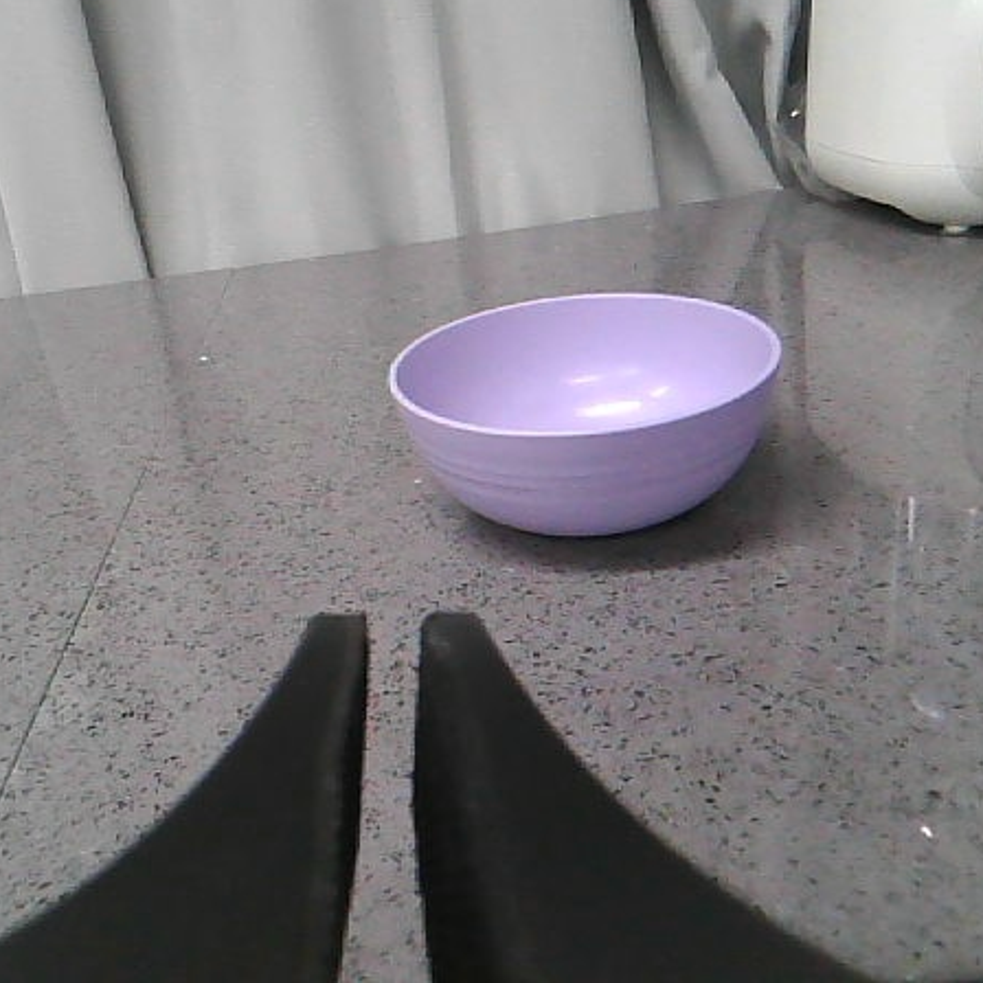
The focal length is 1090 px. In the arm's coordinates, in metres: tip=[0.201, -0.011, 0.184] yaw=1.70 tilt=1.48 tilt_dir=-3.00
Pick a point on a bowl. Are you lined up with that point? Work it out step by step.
Bowl: at (569, 413)
Where the gripper would land if lowered vertically: (394, 693)
Error right in the image ≈ 0.064 m
Error up in the image ≈ 0.290 m
Image right, in the arm's axes = (cos(yaw), sin(yaw)) = (cos(1.70), sin(1.70)) = (-0.129, 0.992)
Image up, in the arm's axes = (-sin(yaw), cos(yaw)) = (-0.992, -0.129)
Move = error right × image right + error up × image up = 0.064 × (-0.129, 0.992) + 0.290 × (-0.992, -0.129) = (-0.296, 0.026) m
Goal = tip + move = (0.201, -0.011) + (-0.296, 0.026) = (-0.095, 0.015) m
Distance to move = √((-0.296)² + 0.026²) = 0.297 m
Lined up (within 0.02 m)? 0.297 ≥ 0.02, so no
